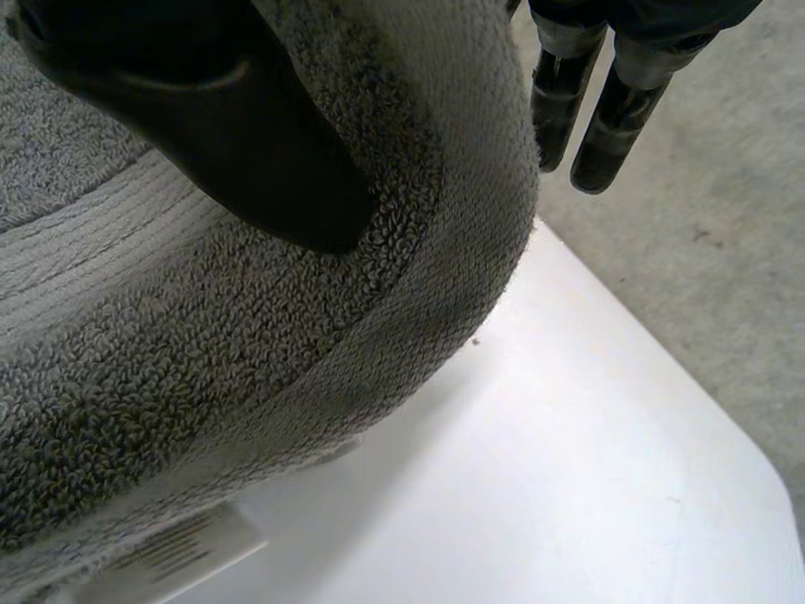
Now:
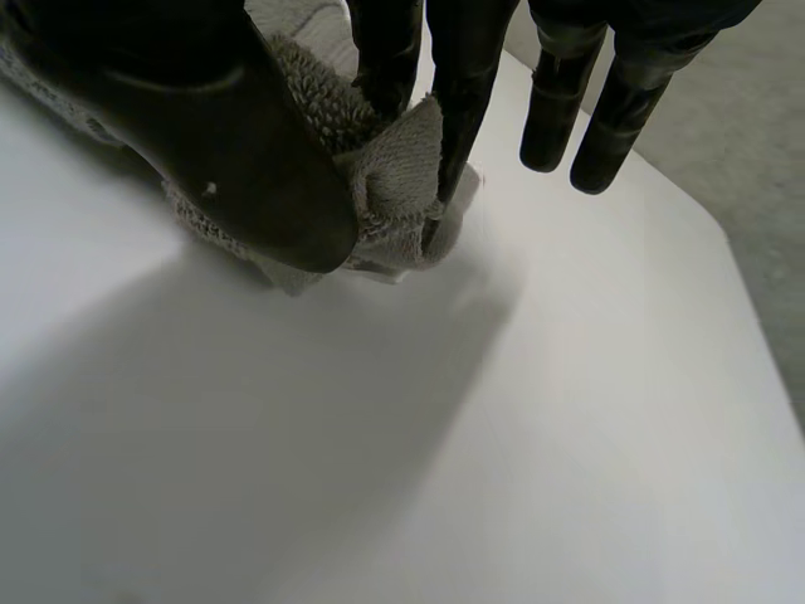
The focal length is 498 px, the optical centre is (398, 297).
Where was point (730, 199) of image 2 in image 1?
[799, 454]
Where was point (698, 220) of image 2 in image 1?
[755, 481]
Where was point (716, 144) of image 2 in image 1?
[786, 388]
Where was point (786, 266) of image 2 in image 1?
out of view
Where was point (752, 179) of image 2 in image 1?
out of view
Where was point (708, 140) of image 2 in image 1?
[777, 382]
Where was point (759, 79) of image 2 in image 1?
out of view
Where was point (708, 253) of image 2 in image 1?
[764, 539]
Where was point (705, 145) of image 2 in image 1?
[772, 386]
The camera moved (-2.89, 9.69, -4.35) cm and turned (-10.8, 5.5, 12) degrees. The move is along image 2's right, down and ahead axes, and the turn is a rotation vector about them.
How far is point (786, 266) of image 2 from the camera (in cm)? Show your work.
In image 1: out of view, so can't triangulate
Estimated depth: about 60.6 cm
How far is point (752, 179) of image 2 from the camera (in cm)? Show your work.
In image 1: out of view, so can't triangulate
Estimated depth: about 57.5 cm
